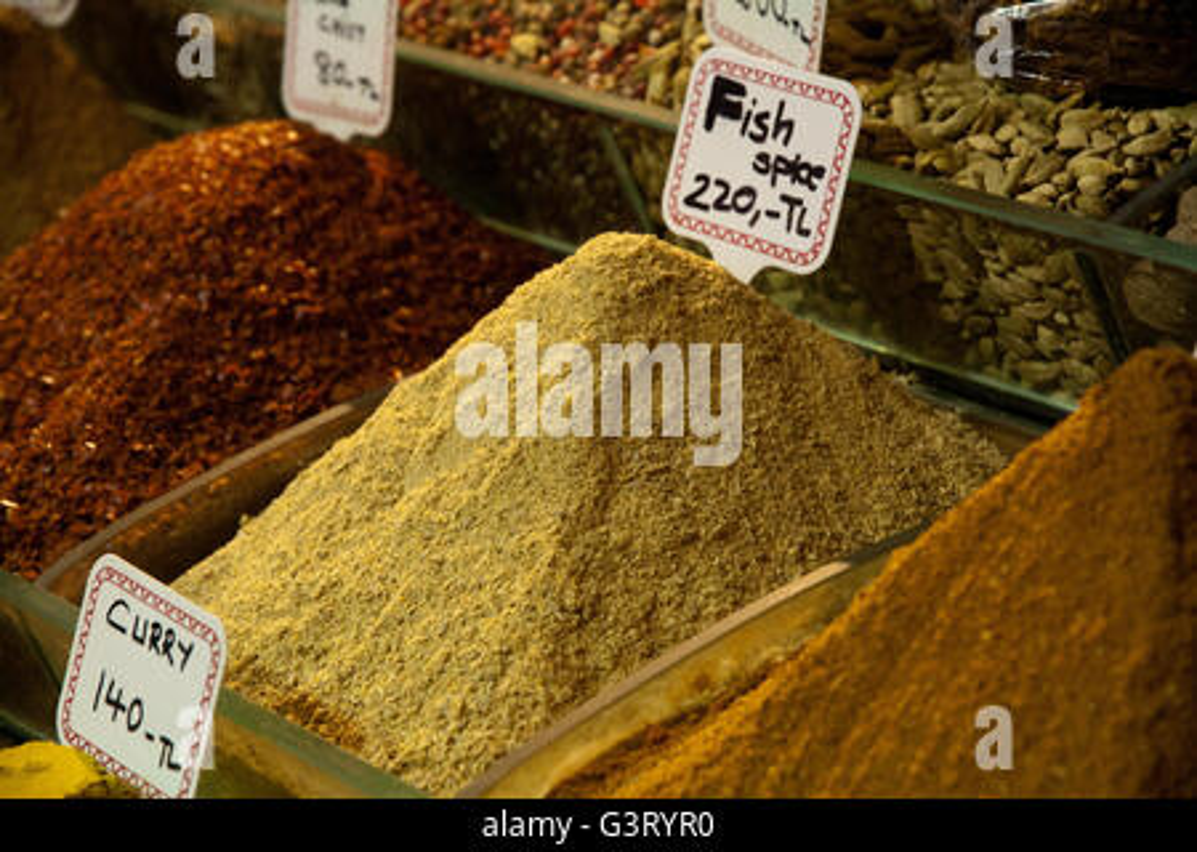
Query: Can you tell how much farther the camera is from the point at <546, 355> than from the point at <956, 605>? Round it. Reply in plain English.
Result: The point at <546, 355> is more remote from the camera than the point at <956, 605> by 0.2 metres.
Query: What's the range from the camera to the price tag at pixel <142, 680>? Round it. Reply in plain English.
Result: The distance between the lens and the price tag at pixel <142, 680> is 1.1 metres.
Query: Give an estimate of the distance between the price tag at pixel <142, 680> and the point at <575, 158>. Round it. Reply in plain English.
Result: Measured point to point, the price tag at pixel <142, 680> and the point at <575, 158> are 0.4 metres apart.
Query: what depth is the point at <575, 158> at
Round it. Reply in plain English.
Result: In camera coordinates, the point at <575, 158> has a depth of 1.5 metres.
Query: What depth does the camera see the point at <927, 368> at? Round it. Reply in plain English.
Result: The range from the camera to the point at <927, 368> is 1.3 metres.
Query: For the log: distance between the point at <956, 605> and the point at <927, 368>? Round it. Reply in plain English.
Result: Going straight from the point at <956, 605> to the point at <927, 368> covers 0.3 metres.
